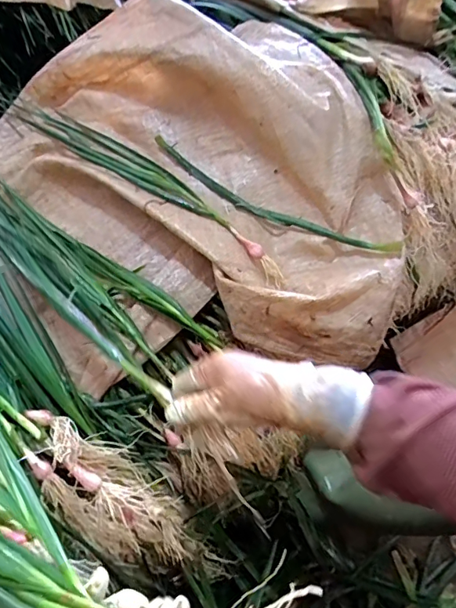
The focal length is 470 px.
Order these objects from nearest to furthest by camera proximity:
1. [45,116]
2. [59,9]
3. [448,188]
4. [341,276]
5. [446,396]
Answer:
[446,396]
[341,276]
[448,188]
[45,116]
[59,9]

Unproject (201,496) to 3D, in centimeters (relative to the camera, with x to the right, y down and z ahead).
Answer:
(-2.7, 20.0, 48.6)

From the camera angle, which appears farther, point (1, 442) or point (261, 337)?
point (261, 337)

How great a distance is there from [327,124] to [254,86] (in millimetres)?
89

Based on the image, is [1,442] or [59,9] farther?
[59,9]

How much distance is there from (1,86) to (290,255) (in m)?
0.497

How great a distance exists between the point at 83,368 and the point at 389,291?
0.331 meters

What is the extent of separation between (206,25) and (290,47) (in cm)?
10.3

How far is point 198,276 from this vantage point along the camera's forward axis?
1.709 ft

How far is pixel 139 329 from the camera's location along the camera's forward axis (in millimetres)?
508

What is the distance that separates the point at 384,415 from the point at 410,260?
11.63 inches

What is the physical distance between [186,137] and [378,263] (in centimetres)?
27.8

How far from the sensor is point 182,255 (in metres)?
0.528

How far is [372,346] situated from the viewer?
502mm

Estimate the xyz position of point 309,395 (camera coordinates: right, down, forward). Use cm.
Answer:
(5.9, 6.6, 33.7)

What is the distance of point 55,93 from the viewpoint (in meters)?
0.616

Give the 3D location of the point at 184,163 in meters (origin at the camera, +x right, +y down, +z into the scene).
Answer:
(-0.053, -0.171, 0.568)

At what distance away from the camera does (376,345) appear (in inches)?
19.95

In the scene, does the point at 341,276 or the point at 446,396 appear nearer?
the point at 446,396

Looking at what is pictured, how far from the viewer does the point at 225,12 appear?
0.640 meters

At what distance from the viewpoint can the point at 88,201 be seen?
1.859ft

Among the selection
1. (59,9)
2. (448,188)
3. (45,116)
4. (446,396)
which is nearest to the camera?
(446,396)

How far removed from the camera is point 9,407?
0.429 metres
